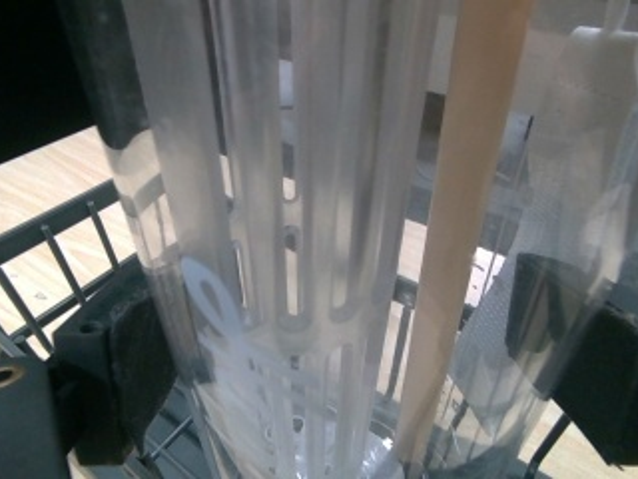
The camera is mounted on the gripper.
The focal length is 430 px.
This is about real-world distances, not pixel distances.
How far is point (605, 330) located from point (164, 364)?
approx. 3.0in
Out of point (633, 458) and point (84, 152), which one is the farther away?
point (84, 152)
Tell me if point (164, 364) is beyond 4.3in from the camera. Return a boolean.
false
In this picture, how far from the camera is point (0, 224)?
approx. 12.8in
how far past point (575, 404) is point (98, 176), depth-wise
approx. 11.9in
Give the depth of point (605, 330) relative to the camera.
approx. 2.8in
